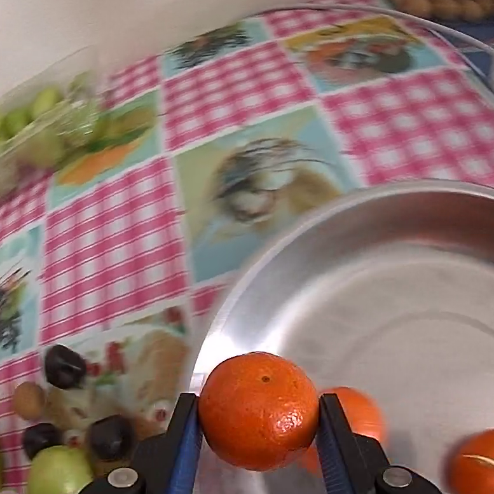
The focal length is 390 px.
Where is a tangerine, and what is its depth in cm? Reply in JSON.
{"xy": [257, 400], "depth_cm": 10.6}
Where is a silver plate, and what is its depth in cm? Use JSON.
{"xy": [448, 299], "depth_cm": 18.7}
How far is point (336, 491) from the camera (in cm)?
8.7
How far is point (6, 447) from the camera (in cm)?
23.0
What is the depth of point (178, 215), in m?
0.259
